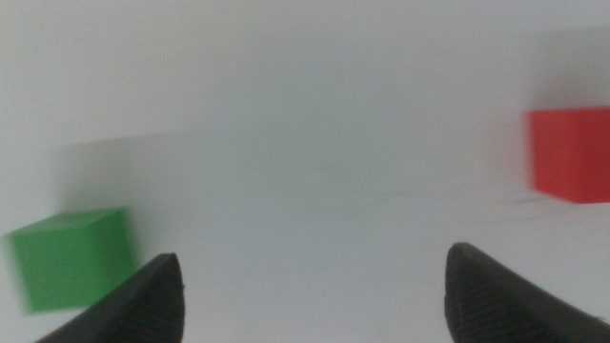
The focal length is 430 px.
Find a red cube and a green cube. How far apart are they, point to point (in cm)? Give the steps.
Red cube: pixel (570, 131), depth ≈ 23.2 cm
Green cube: pixel (72, 249), depth ≈ 24.5 cm
Gap in the image plane ≈ 28.1 cm
Depth gap = 24.5 − 23.2 = 1.3 cm
Straight-line distance = √(gap in the image plane² + depth gap²) = √(28.1² + 1.3²) = 28.1 cm
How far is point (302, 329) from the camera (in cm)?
30.1
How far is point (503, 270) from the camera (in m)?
0.099
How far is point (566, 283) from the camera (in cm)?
28.7
